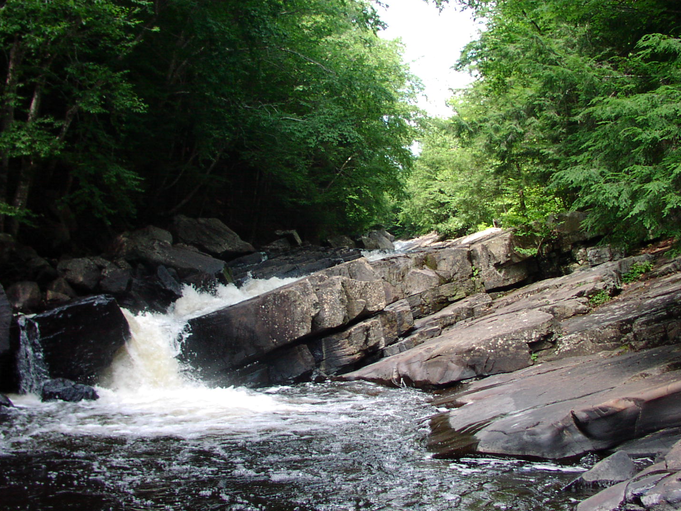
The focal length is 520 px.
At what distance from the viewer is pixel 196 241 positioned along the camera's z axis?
17520 mm

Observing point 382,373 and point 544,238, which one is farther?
point 544,238

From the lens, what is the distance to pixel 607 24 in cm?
965

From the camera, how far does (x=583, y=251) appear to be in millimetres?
14495

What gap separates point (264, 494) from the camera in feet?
16.3

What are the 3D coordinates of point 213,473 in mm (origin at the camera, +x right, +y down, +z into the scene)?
(-1354, 2329, 5562)

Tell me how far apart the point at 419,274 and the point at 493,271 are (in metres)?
2.31

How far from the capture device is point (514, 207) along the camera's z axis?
2054cm

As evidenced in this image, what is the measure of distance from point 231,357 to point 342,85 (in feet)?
36.0

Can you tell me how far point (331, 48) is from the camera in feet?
74.1

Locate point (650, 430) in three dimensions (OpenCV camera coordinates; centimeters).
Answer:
(324, 183, 543)

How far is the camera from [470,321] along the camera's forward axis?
38.8ft

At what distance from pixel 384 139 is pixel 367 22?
575 centimetres

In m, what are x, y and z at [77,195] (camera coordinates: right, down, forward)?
(-7.03, -1.61, 14.00)

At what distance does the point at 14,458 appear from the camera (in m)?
6.06

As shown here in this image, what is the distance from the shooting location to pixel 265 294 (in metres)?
11.1

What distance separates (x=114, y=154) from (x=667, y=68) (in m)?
14.7

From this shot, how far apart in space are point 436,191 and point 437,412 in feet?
96.9

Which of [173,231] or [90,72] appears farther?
[173,231]

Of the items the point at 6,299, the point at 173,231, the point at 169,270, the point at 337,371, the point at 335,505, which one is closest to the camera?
the point at 335,505

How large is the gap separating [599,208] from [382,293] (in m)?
5.80

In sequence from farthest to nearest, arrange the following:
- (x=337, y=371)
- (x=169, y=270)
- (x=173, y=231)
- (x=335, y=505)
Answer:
(x=173, y=231), (x=169, y=270), (x=337, y=371), (x=335, y=505)

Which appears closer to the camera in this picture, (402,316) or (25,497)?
(25,497)
